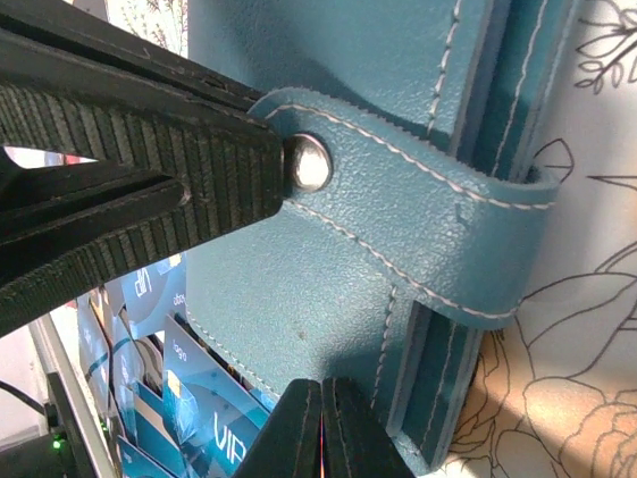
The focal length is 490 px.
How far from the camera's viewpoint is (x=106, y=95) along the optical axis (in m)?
0.062

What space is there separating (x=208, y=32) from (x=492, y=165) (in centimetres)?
6.4

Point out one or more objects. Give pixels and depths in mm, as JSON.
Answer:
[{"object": "metal snap", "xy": [309, 162], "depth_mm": 74}]

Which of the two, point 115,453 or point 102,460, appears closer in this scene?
point 115,453

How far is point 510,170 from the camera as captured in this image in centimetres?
6.4

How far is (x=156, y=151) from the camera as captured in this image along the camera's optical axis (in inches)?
2.64

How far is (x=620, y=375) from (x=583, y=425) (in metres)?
0.010

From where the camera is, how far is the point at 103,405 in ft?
1.086

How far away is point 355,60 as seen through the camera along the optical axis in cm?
6.9

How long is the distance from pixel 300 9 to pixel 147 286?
0.166 m

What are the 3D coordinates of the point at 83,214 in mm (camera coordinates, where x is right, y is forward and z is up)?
(-41, 85, 4)

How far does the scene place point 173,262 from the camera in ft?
0.617

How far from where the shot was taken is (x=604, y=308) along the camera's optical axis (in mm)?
65

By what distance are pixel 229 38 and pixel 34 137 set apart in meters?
0.044

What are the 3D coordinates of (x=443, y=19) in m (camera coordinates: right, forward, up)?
(0.015, 0.058, 0.026)

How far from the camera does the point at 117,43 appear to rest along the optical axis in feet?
0.231

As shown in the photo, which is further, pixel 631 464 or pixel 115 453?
pixel 115 453

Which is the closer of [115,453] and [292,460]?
[292,460]
